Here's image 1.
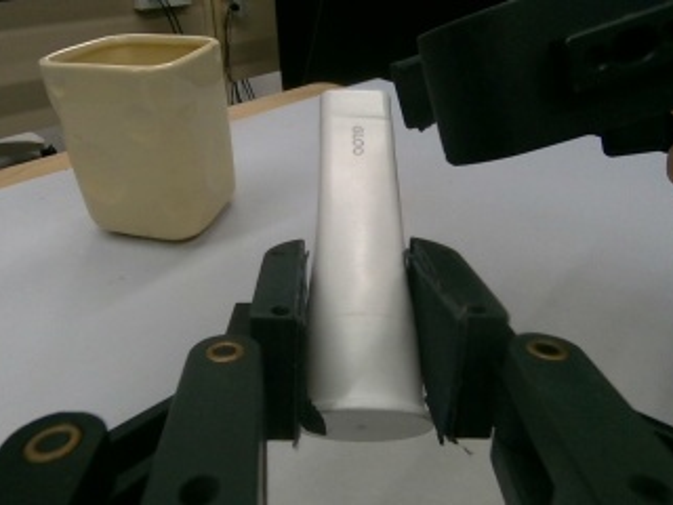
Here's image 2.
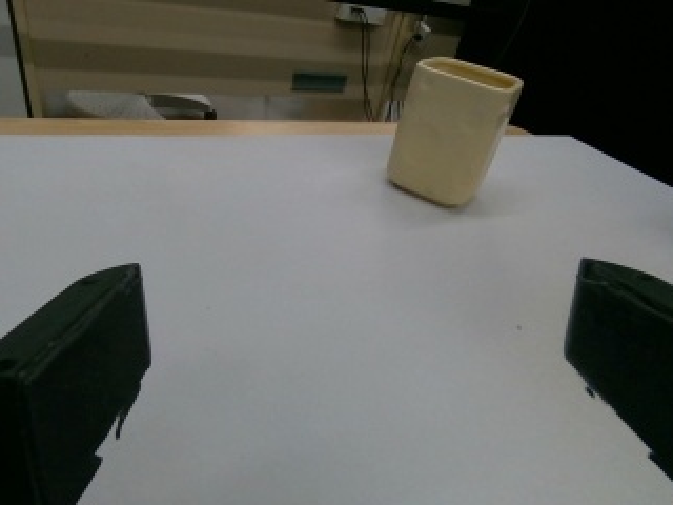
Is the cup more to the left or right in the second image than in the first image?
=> right
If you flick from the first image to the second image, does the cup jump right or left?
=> right
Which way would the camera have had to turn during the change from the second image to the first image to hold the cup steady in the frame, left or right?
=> left
